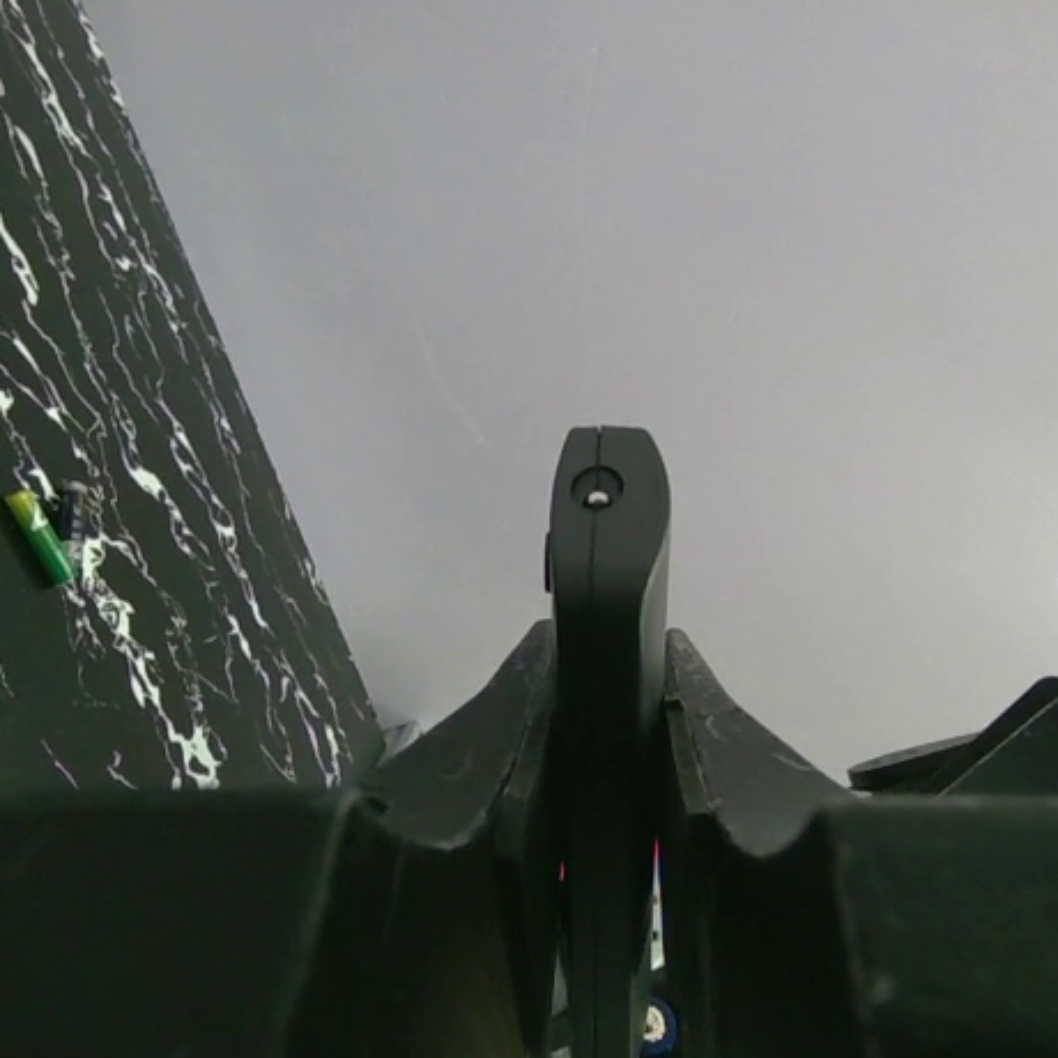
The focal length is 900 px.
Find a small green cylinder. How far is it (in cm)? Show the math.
Position in the image: (26, 504)
Edges: (17, 492), (67, 581)
Size in the image = √((67 − 17)² + (581 − 492)²) = 102 px
True size ≈ 4.3 cm
Distance from the camera = focal length × true size ÷ size in the image = 900 × 4.3 ÷ 102 = 37.9 cm
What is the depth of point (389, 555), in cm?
77.2
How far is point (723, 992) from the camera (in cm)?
6.2
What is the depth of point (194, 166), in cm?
69.2
